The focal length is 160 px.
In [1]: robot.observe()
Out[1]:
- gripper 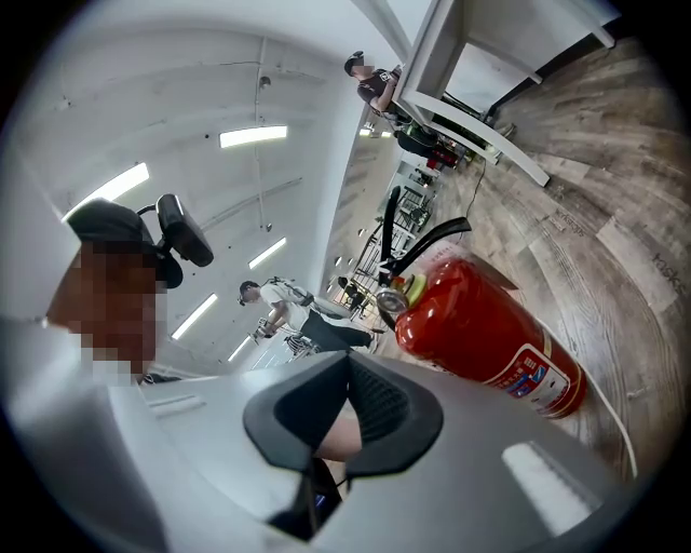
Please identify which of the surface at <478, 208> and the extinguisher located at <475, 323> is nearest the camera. extinguisher located at <475, 323>
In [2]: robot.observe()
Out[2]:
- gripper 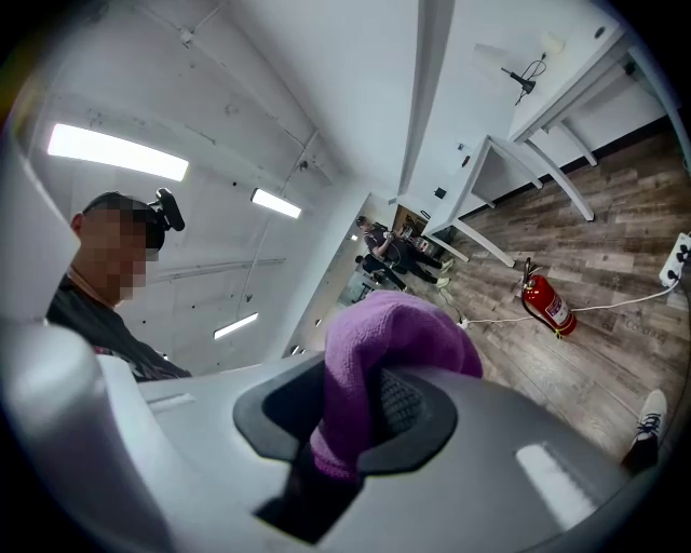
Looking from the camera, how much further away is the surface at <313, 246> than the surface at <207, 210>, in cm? 224
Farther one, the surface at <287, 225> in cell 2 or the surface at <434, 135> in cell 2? surface at <287, 225> in cell 2
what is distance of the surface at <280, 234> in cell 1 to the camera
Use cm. 454
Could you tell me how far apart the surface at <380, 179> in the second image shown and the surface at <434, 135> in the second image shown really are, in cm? 172
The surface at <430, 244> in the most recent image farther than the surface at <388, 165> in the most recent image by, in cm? 94
